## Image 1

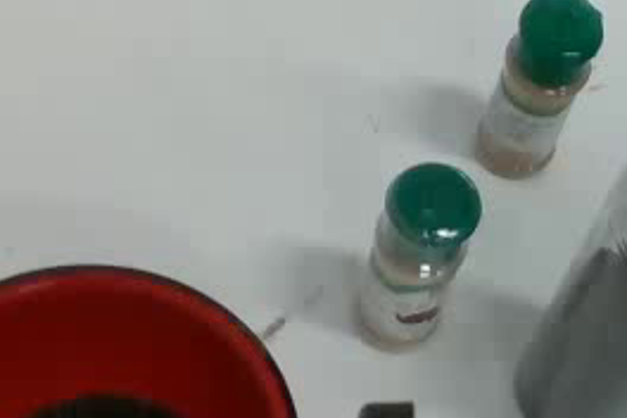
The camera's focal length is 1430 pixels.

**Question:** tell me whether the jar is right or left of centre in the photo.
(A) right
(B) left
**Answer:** A

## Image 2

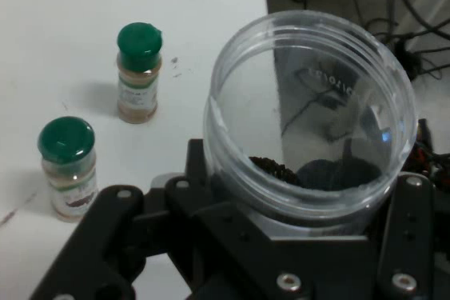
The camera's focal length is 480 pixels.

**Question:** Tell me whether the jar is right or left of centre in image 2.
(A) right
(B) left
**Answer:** B

